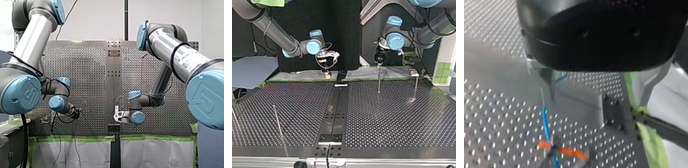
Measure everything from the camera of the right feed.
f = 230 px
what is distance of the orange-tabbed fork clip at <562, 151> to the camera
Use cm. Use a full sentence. From the lens, the orange-tabbed fork clip at <562, 151> is about 36.2 centimetres away.
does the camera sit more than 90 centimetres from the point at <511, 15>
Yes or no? no
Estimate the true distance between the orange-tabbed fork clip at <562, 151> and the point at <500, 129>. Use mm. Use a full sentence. A string stretched from the orange-tabbed fork clip at <562, 151> to the point at <500, 129> would measure 99 millimetres.
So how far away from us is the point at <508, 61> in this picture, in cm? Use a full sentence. The point at <508, 61> sits 47.8 centimetres from the camera.
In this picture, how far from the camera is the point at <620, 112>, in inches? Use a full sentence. The distance between the lens and the point at <620, 112> is 20.2 inches.
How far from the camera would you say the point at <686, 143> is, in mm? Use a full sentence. The point at <686, 143> is at a depth of 552 millimetres.
